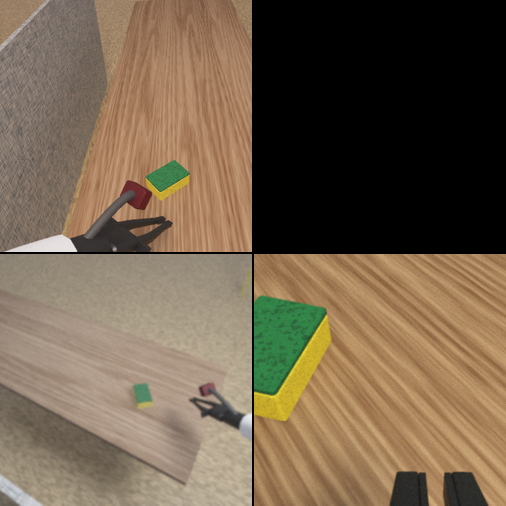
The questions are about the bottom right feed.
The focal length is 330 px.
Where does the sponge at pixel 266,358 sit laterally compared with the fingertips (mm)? left by 112
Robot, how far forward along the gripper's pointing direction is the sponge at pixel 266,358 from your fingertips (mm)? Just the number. 142
